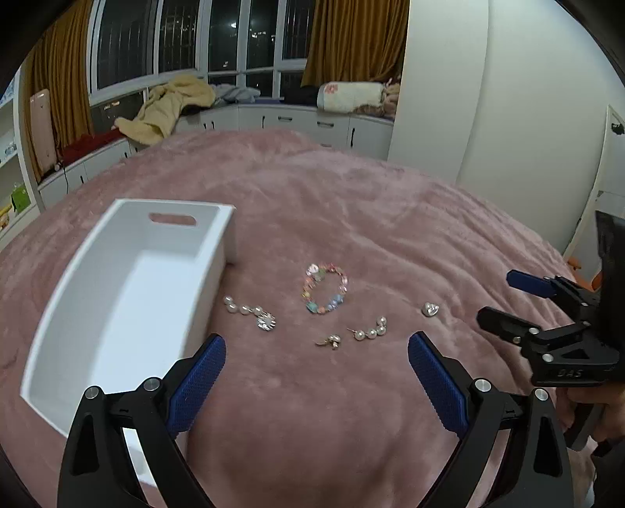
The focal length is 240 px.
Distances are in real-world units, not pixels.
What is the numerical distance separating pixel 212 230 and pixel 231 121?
205.4cm

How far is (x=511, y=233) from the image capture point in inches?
17.46

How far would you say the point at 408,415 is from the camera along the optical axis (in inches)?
7.72

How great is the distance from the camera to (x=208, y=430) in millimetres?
181

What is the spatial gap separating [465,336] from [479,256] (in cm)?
17.9

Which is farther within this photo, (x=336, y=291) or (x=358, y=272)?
(x=358, y=272)

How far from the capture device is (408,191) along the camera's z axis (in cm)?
53.3

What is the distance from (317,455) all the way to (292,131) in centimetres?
87.5

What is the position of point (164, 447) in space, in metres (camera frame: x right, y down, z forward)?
(-0.039, 0.046, 0.040)

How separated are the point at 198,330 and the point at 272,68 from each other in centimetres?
274.6

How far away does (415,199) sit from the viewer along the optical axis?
1.659ft

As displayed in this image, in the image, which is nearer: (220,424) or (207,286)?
(220,424)

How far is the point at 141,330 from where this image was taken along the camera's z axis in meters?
0.24

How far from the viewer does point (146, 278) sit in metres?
0.29

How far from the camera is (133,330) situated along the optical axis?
0.24 m

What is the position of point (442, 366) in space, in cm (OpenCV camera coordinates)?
(5.0, 3.8, 8.0)

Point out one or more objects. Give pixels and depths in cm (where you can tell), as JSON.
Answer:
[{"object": "window seat", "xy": [293, 113]}, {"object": "small gold earring", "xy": [330, 341], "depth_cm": 26.7}, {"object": "pink plush blanket", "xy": [352, 203], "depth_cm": 48.2}, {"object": "pastel beaded bracelet", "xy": [324, 289]}, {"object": "short pearl strand", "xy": [371, 331]}, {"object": "slot handle", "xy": [172, 219], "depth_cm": 28.8}]

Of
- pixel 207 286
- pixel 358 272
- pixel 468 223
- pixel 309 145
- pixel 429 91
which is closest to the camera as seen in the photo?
pixel 207 286
